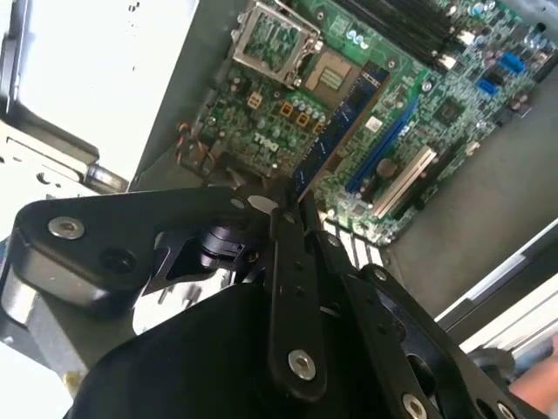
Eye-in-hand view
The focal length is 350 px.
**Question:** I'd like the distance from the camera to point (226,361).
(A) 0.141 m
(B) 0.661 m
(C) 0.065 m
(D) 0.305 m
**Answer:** (C) 0.065 m

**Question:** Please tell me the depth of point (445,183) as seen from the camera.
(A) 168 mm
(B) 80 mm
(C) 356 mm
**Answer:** (C) 356 mm

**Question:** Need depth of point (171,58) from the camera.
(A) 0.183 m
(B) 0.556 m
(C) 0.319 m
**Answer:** (A) 0.183 m

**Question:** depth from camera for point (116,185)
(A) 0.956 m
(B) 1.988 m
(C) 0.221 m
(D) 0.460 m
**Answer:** (C) 0.221 m

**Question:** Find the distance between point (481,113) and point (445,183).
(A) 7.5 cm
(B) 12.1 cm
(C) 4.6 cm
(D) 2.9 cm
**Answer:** (A) 7.5 cm

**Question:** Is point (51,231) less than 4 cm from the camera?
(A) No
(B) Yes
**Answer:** (A) No

